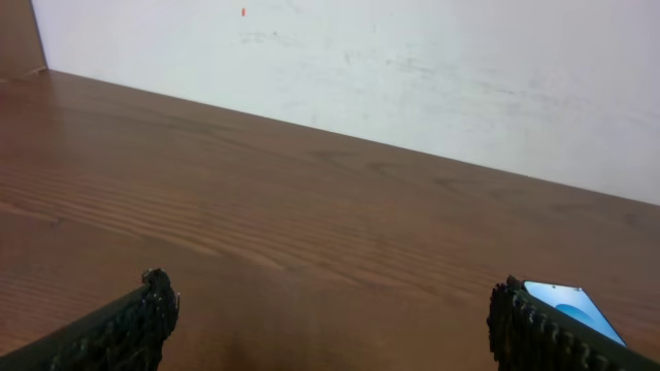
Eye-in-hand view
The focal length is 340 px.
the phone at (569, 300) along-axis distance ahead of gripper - 19.2 centimetres
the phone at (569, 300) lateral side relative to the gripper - right
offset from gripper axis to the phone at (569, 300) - right 25.2 centimetres / down 19.1 centimetres
